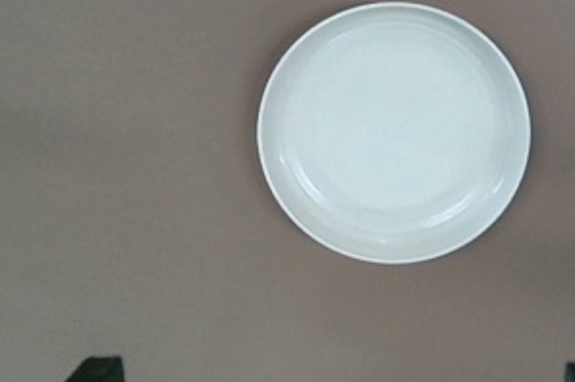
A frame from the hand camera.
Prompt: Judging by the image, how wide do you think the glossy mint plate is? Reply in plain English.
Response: Just about 20.0 centimeters.

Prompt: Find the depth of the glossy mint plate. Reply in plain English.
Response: The glossy mint plate sits about 56.0 centimeters away.

